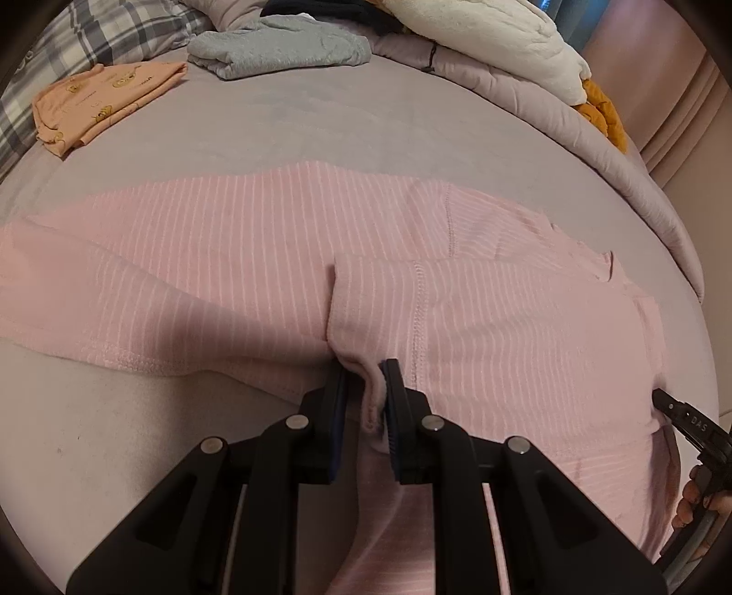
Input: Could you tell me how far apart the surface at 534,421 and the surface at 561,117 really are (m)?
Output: Around 0.536 m.
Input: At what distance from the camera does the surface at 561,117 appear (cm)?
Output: 34.2 cm from the camera.
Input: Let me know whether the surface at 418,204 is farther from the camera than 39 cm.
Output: nope
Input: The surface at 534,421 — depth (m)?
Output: 0.113 m.
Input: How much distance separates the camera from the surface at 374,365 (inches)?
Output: Estimated at 4.0 in.
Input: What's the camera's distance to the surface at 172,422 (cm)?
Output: 8.2 cm or so.
